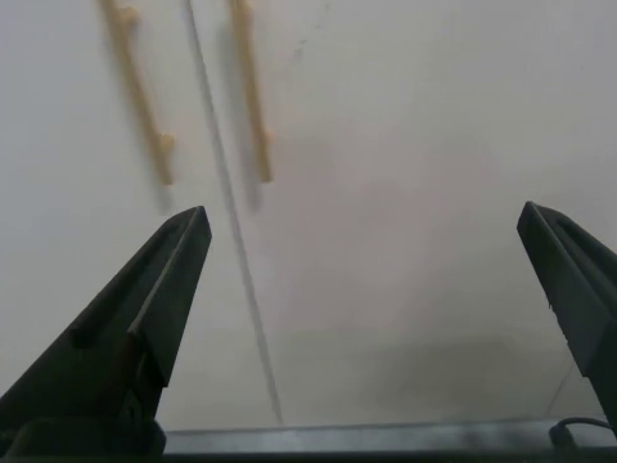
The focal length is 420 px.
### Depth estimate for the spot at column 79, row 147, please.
Roughly 335 mm.

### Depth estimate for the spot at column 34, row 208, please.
Roughly 372 mm.

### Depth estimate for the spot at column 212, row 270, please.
Roughly 424 mm.

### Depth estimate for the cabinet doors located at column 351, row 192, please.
Roughly 364 mm.

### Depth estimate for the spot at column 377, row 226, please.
Roughly 388 mm.

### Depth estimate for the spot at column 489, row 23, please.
Roughly 276 mm.

